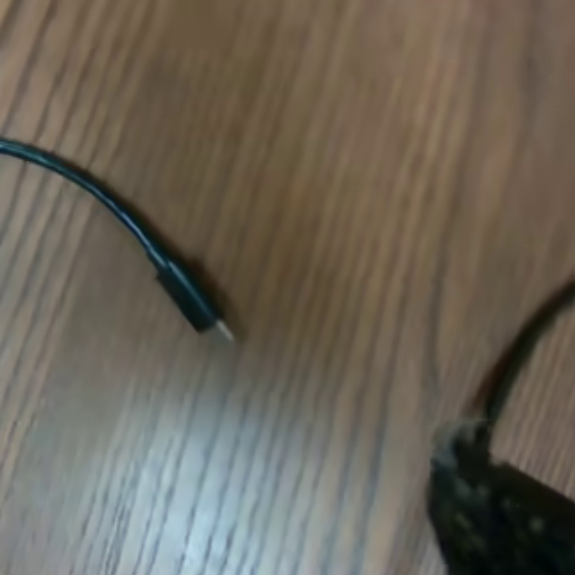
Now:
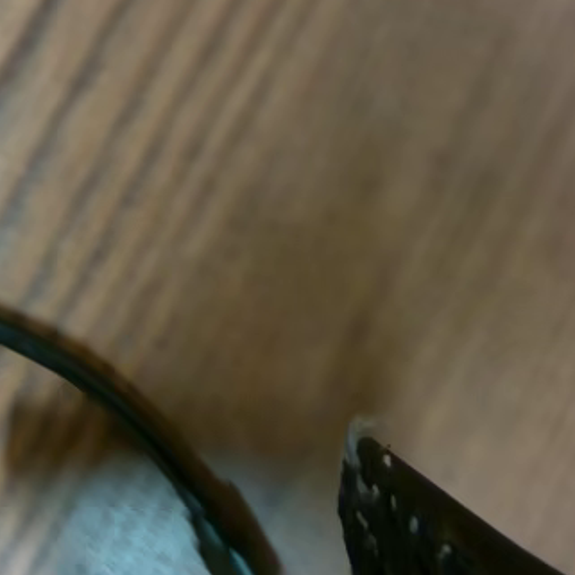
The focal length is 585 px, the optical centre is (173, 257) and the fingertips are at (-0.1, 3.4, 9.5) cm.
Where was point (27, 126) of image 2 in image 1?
[24, 42]
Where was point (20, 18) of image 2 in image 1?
out of view
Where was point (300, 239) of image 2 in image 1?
[189, 83]
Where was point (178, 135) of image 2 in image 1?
[108, 37]
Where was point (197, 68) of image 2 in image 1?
out of view
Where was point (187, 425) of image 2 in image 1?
[140, 203]
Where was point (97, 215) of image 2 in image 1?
[69, 87]
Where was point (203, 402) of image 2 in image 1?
[147, 188]
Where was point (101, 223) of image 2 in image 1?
[72, 90]
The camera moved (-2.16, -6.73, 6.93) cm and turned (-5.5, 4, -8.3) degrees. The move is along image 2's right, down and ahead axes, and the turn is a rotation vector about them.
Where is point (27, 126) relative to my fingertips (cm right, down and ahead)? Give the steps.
In image 1: (24, 42)
Lens distortion: small
With the camera's turn undone = (24, 42) rotated by (5.5, -4, 8.3) degrees = (11, -53)
Parallax in y = -53 − 126 = -179 px
Pixels from centre = -53 − 257 = -310 px
Depth = (focal length × move down − pixels from centre × move ahead) ÷ parallax = (585 × (-6.73) − (-310) × 6.93) ÷ (-179) = (-3937.05 − (-2148.3)) ÷ (-179) = -1788.75 ÷ (-179) = 10.0 cm
Right of the camera = (x − centre x) × depth ÷ focal length = (27 − 173) × 10.0 ÷ 585 = -2.5 cm
Down from the camera = (y − centre y) × depth ÷ focal length = (126 − 257) × 10.0 ÷ 585 = -2.2 cm
From the fingertips = (right, down, depth) − fingertips = (-2.5, -2.2, 10.0) − (-0.1, 3.4, 9.5) = (-2.4, -5.6, 0.5) cm
Would the fingertips close on that exact spot? no
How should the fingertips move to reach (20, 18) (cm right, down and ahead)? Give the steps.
In image 1: out of view, so can't triangulate
Depth ≈ 9.6 cm
Right of the camera = (x − centre x) × depth ÷ focal length = (20 − 173) × 9.6 ÷ 585 = -2.5 cm
Down from the camera = (y − centre y) × depth ÷ focal length = (18 − 257) × 9.6 ÷ 585 = -3.9 cm
From the fingertips = (right, down, depth) − fingertips = (-2.5, -3.9, 9.6) − (-0.1, 3.4, 9.5) = (-2.4, -7.3, 0.1) cm
Would the fingertips close on that exact spot? no
